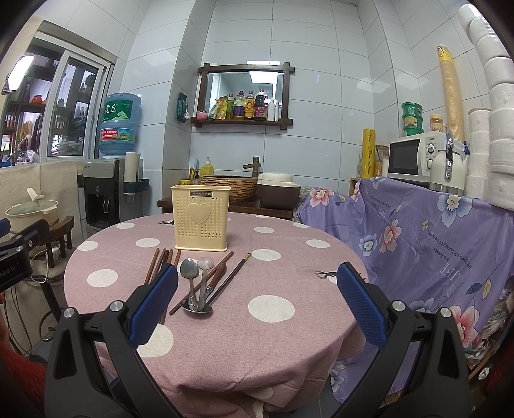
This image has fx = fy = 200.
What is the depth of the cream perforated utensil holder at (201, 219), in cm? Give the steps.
Real size ~ 13.3 cm
Opposite edges: (173, 217), (227, 219)
Apparent size = sqrt((227 - 173)**2 + (219 - 217)**2) = 54 px
Distance = focal length * real size / apparent size = 200 * 13.3 / 54 = 49.3 cm
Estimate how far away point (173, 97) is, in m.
1.09
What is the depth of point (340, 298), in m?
0.30
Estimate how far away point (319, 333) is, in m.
0.22
